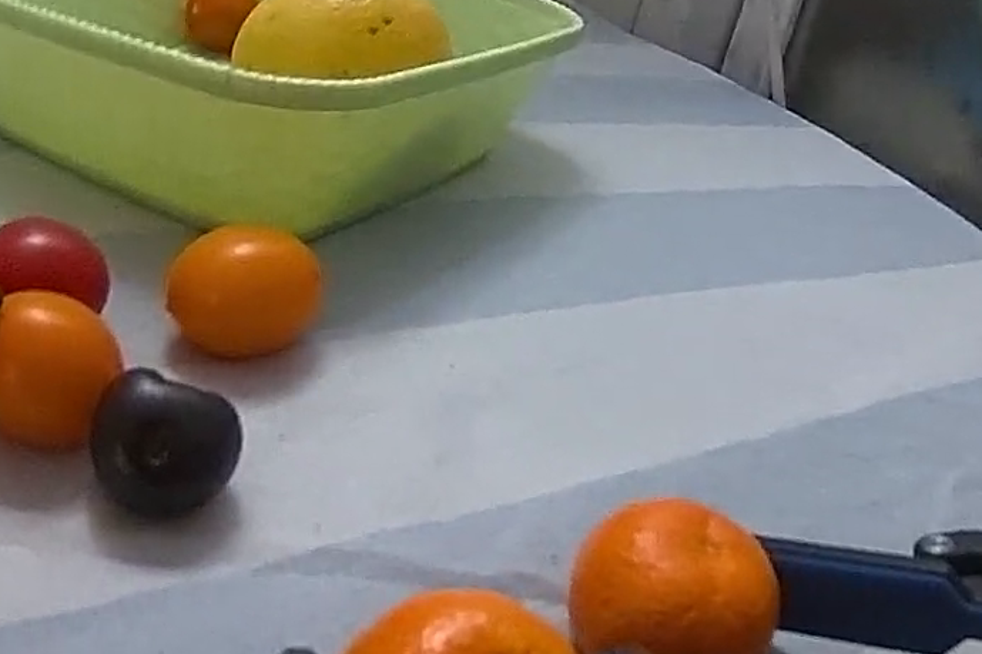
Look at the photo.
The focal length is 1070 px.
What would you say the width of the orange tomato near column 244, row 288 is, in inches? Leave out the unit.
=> 1.4
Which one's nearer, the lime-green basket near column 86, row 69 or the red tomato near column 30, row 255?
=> red tomato
